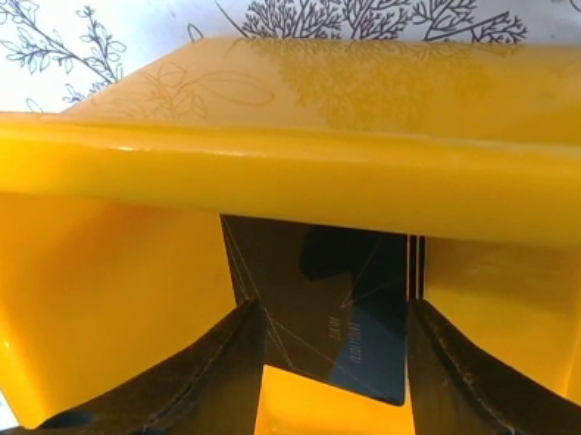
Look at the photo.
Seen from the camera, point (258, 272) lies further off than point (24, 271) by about 4.9 cm.
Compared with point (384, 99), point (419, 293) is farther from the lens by 5.2 cm.
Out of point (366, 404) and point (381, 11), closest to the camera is point (381, 11).
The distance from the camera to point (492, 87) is 9.3 cm.
